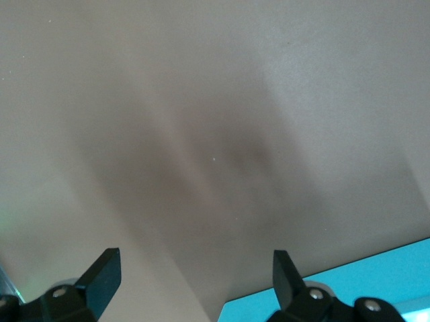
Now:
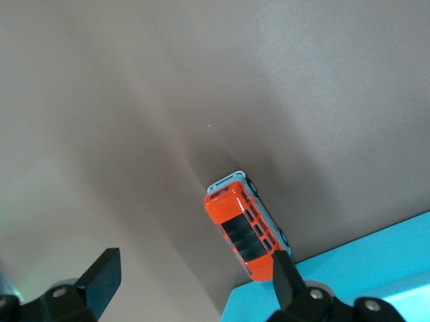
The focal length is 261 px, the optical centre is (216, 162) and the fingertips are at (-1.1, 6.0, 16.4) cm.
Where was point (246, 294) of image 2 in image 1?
[238, 308]
